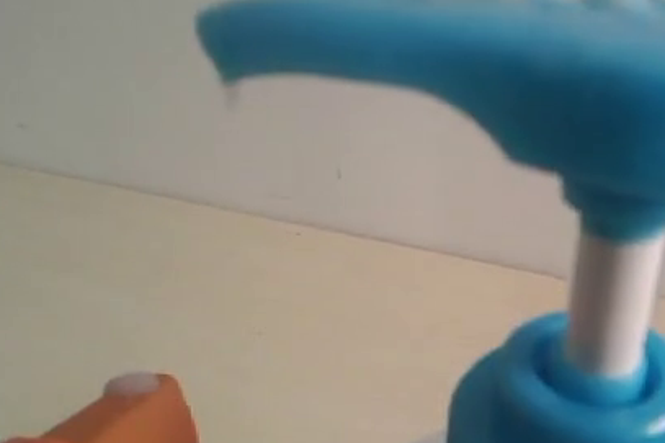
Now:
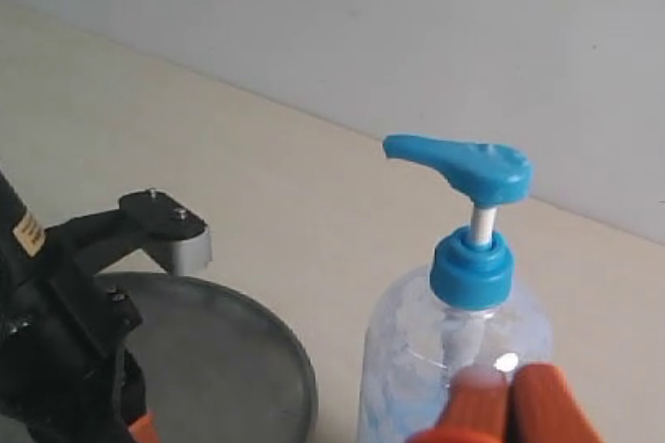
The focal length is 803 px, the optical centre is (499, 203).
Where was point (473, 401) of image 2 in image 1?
on the gripper
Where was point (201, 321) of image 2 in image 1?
out of view
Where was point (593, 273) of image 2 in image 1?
hidden
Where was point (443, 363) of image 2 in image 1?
out of view
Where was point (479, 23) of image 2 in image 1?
hidden
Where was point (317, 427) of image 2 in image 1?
out of view
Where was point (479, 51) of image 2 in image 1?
hidden
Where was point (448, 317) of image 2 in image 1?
out of view
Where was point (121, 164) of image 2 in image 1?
out of view
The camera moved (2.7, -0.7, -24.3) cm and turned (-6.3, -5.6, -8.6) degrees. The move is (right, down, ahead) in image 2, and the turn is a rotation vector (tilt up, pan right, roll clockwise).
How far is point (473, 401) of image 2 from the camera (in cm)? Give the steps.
Same point in image 1: it moves with the camera, so can't triangulate
Estimated depth ≈ 10.3 cm
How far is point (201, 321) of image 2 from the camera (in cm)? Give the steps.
Same point in image 1: out of view, so can't triangulate
Estimated depth ≈ 57.2 cm
